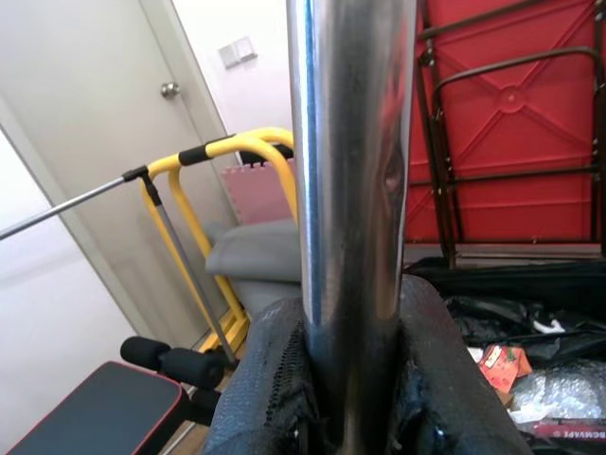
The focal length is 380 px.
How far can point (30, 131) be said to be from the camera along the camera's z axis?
41.72 inches

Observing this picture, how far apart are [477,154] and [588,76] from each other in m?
0.295

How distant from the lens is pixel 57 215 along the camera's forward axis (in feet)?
3.493

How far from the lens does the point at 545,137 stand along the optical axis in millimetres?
978

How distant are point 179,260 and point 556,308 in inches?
44.21

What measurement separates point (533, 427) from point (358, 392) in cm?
86.1

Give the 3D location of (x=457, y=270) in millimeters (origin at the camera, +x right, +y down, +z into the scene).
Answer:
(380, 116, 952)

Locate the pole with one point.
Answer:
(350, 142)

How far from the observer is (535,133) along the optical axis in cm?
98.5

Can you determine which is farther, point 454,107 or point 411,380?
point 454,107

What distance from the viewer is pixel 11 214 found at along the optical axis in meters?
0.978

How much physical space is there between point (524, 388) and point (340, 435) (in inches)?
36.12

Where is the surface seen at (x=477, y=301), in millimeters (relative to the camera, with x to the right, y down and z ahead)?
(418, 188, 924)

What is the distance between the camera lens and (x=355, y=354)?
0.221 feet

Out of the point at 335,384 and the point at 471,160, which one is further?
the point at 471,160

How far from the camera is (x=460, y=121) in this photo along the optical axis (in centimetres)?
105.6

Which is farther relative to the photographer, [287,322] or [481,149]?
[481,149]

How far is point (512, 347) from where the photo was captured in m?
0.841
